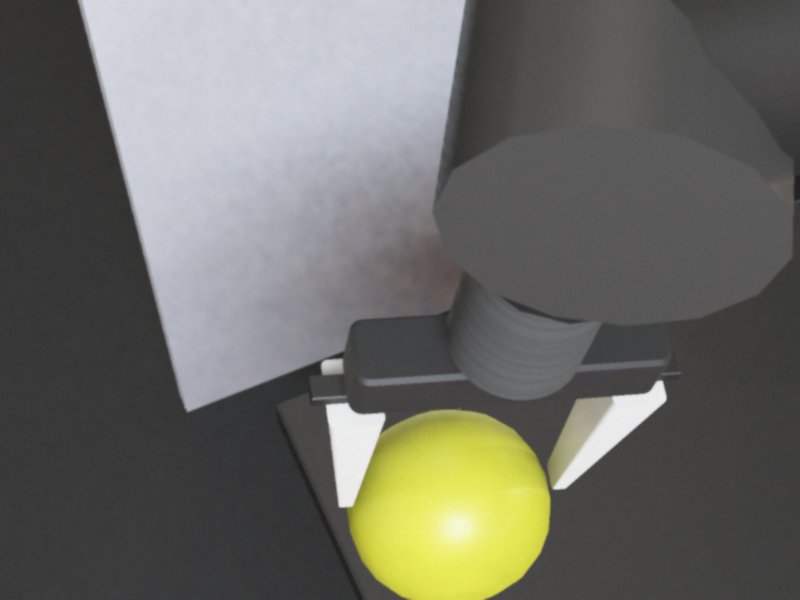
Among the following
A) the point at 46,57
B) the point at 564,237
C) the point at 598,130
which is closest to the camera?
the point at 598,130

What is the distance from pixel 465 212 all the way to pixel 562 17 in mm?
52

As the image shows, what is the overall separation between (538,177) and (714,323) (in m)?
0.64

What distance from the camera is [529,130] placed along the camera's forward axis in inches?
13.94

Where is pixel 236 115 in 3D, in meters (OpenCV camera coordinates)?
(-0.130, -0.146, 1.250)

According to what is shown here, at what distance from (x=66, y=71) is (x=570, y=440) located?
1346 mm

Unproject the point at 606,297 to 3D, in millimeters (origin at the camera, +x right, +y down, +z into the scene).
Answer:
(54, -1, 409)

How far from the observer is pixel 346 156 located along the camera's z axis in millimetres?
1363

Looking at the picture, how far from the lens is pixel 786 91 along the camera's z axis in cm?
35.5

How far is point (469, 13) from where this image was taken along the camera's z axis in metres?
0.41

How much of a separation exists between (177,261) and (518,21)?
40.75 inches

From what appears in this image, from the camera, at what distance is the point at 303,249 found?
57.38 inches

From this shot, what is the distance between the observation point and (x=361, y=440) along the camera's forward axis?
0.56 m

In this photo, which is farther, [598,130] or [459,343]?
[459,343]

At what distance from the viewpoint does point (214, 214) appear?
4.429ft

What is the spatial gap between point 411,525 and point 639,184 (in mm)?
279

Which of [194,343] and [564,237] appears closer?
[564,237]

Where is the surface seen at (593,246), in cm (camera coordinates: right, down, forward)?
(4.8, -1.3, 38.9)

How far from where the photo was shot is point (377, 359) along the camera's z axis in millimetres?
522

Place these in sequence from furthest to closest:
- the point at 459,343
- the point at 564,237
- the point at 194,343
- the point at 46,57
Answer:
the point at 46,57 > the point at 194,343 > the point at 459,343 > the point at 564,237

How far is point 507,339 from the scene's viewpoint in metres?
0.49

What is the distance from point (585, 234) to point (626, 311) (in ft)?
0.12

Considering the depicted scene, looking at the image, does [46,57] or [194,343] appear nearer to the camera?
[194,343]
